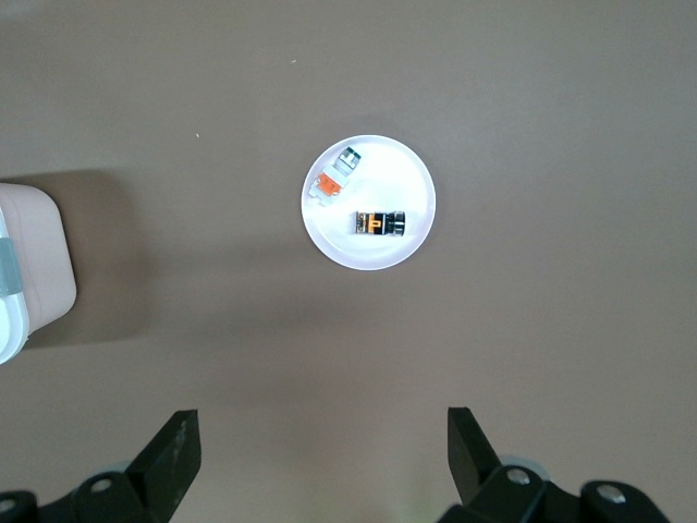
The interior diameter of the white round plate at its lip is 173 mm.
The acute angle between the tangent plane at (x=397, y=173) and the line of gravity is 84 deg.
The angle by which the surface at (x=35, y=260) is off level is 79 deg.
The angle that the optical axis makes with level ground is 80 deg.
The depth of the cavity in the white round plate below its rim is 12 mm.
